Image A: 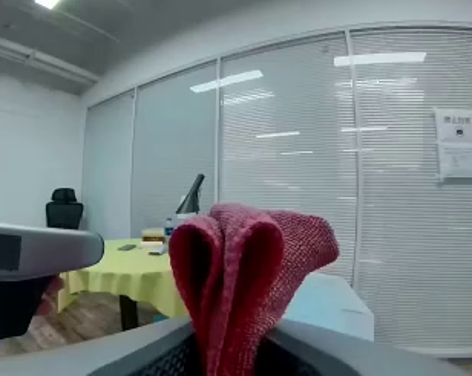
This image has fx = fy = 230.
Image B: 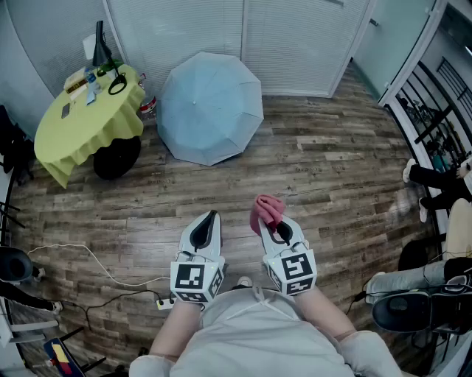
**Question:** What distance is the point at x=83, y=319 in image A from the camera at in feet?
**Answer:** 5.8

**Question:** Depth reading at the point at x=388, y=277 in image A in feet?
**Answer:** 4.6

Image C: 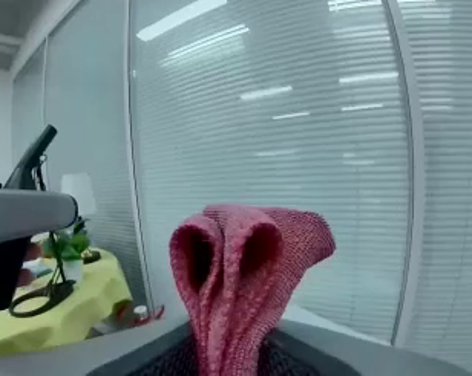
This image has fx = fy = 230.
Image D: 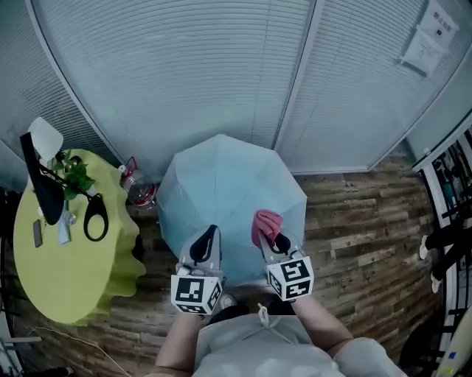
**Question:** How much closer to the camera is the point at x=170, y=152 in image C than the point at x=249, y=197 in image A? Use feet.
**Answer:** 2.9

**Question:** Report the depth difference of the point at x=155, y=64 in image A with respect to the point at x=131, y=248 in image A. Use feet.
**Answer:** 2.3

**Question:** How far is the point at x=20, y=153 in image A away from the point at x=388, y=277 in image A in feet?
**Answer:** 13.6

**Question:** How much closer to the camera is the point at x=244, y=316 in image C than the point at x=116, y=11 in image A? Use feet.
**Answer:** 7.6

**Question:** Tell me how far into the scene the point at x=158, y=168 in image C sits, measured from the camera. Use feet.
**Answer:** 3.3

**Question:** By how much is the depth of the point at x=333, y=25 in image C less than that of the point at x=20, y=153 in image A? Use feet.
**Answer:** 5.7

